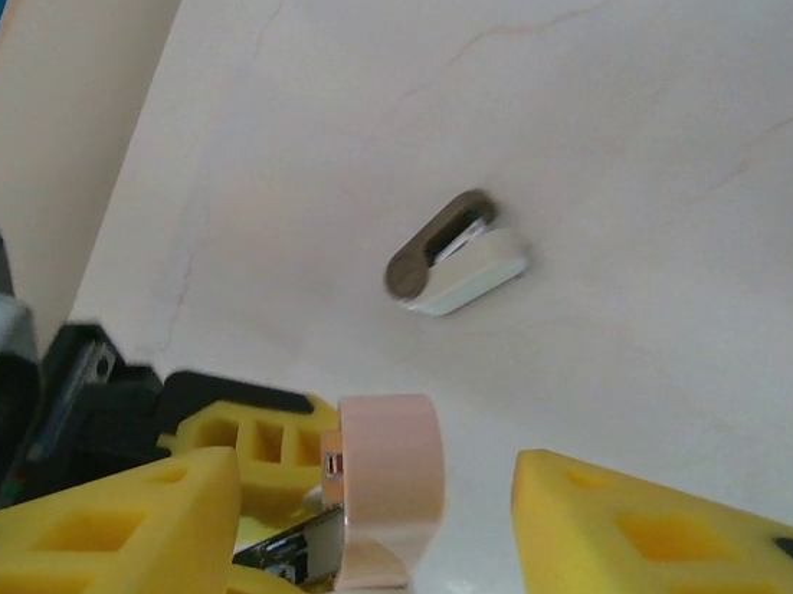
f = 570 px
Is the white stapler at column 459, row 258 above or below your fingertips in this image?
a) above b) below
a)
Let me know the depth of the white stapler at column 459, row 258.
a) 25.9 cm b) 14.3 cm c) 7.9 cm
a)
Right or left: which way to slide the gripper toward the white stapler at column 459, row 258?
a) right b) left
a)
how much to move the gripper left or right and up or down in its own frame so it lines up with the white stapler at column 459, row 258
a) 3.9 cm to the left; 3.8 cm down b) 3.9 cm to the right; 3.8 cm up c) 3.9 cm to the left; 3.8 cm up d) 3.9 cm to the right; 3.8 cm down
d)
